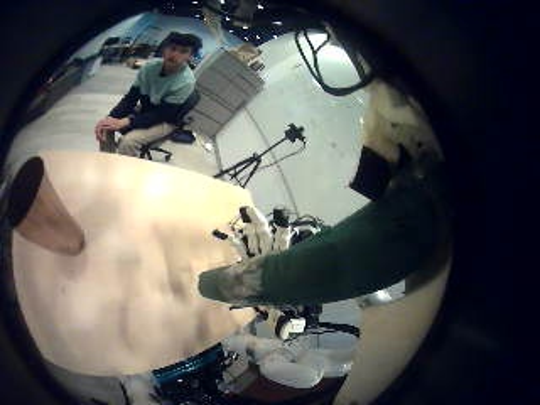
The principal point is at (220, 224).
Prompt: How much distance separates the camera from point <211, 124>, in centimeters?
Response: 181.8 cm

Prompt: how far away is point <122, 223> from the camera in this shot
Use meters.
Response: 0.322 m

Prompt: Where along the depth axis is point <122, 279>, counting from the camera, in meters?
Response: 0.276 m

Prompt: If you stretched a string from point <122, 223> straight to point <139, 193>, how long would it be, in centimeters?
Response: 12.4 cm

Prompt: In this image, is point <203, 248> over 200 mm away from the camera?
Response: yes

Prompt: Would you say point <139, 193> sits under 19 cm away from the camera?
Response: no

